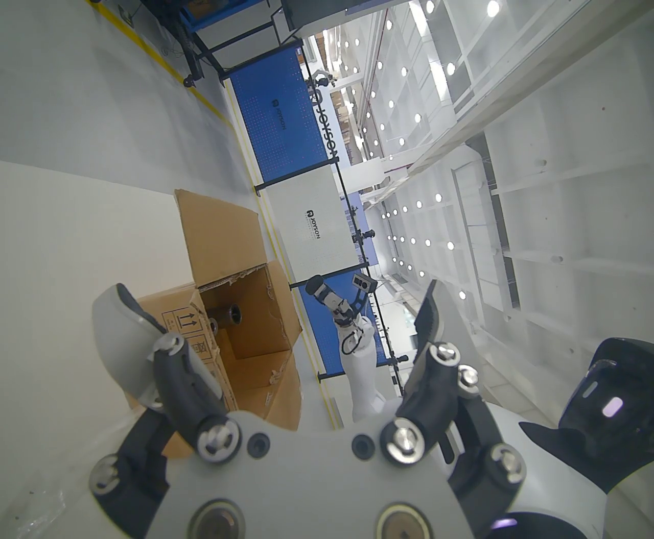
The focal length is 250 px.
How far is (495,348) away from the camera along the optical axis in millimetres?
5284

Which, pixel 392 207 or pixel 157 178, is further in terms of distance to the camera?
pixel 392 207

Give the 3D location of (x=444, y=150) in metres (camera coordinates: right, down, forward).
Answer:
(2.810, -2.631, 5.079)

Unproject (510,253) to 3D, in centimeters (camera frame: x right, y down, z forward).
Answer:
(389.2, -39.4, 465.9)

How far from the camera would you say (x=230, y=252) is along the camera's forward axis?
392 millimetres

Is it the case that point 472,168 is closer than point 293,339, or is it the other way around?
point 293,339

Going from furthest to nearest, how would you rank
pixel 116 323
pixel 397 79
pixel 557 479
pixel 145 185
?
pixel 397 79 → pixel 145 185 → pixel 557 479 → pixel 116 323

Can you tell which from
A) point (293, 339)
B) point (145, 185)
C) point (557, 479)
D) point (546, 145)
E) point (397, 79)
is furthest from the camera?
point (397, 79)

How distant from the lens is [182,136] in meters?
1.83

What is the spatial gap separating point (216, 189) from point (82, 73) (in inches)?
45.45

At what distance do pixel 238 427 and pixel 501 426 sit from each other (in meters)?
0.58

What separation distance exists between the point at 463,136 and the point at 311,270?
410.7cm

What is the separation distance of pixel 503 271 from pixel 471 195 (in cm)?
171.5

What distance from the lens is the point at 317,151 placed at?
9.976 feet

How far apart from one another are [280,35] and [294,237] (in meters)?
2.10

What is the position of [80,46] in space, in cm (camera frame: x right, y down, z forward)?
(-116.6, -114.5, 106.3)

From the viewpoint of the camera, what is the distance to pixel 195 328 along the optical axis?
0.992 feet

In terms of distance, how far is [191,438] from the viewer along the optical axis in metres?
0.07

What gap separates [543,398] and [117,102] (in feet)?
22.72

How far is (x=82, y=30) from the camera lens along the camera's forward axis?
1080 mm

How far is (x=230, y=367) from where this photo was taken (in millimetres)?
598

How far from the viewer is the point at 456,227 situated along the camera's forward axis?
578.5cm

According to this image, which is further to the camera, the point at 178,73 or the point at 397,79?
the point at 397,79
